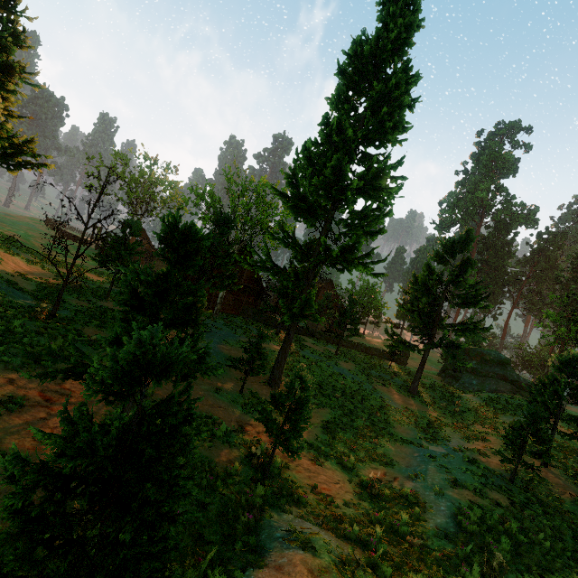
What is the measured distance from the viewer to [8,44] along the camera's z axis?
458 inches

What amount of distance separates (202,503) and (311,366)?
55.3 feet

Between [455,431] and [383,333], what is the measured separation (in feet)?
198

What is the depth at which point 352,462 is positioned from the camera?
1209 cm

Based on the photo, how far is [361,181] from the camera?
14.8 m

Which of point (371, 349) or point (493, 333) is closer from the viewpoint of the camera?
point (371, 349)

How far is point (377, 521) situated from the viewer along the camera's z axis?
8.57 meters

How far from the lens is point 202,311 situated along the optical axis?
8.14 m

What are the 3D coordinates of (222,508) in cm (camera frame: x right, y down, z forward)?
(-157, 520, 684)

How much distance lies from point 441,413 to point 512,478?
9.11m

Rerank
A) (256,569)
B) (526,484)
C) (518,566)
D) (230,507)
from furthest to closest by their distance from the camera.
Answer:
(526,484), (518,566), (230,507), (256,569)

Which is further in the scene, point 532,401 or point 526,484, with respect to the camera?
point 532,401

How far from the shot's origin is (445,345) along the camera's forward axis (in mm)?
20172

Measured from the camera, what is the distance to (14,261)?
20469 mm

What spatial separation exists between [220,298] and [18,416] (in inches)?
800

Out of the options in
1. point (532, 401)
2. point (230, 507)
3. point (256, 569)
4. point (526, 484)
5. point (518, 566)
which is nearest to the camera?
point (256, 569)

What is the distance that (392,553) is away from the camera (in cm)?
710

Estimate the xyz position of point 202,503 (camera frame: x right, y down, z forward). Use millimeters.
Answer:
(-1991, 4952, 6672)

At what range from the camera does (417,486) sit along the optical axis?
11.6 meters

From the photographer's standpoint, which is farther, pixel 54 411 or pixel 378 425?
pixel 378 425

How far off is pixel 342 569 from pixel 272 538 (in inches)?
59.4

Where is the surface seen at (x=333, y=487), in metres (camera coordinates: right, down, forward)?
(1.59, 7.06, 10.29)

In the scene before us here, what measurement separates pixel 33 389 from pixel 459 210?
7250cm
